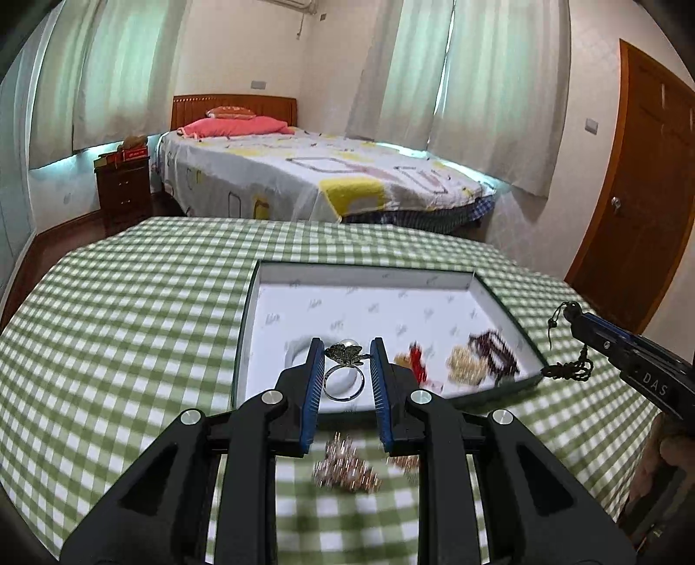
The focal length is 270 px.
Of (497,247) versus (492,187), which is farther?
(497,247)

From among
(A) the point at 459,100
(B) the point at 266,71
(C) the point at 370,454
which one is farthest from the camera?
(B) the point at 266,71

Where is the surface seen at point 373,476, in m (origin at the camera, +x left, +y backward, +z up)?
(-0.019, -0.159, -0.145)

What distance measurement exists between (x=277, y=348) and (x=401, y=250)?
0.974 ft

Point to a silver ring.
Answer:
(343, 377)

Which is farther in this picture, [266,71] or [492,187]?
[266,71]

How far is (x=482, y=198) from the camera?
1.401 m

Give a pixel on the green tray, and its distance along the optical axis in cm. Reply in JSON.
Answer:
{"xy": [246, 330], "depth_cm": 24.0}

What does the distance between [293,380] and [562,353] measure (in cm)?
42.4

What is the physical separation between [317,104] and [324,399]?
280.6 centimetres

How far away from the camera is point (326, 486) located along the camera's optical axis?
0.152 metres

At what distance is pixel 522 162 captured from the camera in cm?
126.6

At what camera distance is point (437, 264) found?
1.513 feet

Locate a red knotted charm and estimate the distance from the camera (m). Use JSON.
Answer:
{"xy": [415, 357], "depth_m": 0.248}

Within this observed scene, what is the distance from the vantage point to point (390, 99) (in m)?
1.671

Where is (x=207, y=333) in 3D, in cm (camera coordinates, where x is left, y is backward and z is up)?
(15.1, -25.6, -5.7)

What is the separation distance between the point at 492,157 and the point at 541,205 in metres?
0.441

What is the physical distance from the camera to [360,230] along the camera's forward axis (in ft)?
1.911

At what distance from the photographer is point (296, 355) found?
254mm

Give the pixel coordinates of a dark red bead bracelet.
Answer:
(498, 347)

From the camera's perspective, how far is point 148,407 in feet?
0.545
